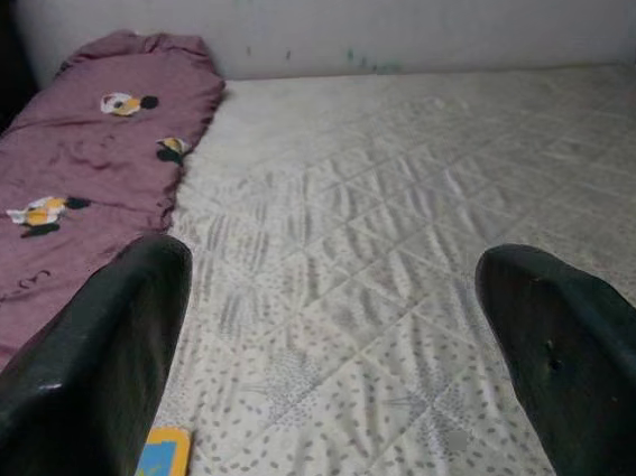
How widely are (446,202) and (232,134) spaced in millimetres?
509

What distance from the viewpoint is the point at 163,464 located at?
0.418 m

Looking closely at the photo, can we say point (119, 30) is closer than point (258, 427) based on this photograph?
No

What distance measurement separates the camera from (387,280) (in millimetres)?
620

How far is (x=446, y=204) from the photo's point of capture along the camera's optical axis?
0.768 metres

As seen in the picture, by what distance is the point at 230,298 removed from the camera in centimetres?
60.4

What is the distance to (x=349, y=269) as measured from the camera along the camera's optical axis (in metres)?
0.640

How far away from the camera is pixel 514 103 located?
3.683ft

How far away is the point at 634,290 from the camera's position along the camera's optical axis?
592 millimetres

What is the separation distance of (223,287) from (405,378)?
0.888 feet

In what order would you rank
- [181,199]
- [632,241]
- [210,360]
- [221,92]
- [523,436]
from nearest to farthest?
[523,436]
[210,360]
[632,241]
[181,199]
[221,92]

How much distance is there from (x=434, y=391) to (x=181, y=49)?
1.121 metres

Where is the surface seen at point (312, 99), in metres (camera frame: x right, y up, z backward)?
(-0.016, 0.361, -1.179)

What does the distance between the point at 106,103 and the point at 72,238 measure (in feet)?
1.742

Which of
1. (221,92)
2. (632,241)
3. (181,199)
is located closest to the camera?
(632,241)

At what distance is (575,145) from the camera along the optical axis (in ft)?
3.058

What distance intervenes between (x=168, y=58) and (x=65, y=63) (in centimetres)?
29.9

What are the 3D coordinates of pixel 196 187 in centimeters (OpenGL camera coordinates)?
(-22.8, 9.4, -84.5)

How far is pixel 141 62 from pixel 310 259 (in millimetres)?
863

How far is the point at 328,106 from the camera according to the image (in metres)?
1.132

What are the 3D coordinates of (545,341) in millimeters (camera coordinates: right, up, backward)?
(38, -17, -76)

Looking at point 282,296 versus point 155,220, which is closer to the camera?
point 282,296
